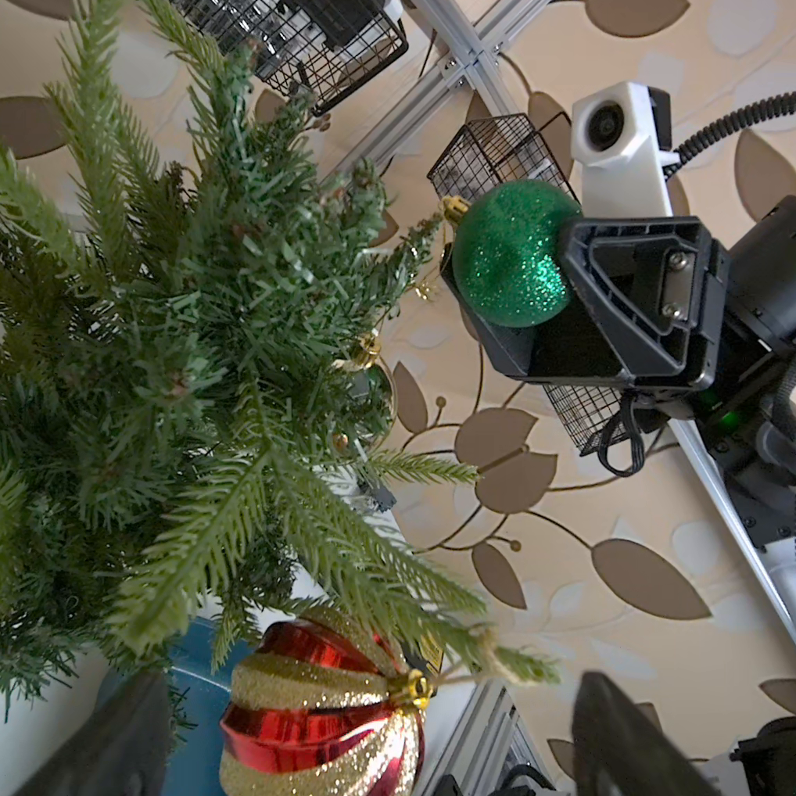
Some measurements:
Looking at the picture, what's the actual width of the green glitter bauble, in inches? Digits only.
2
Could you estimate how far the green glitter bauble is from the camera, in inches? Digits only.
9
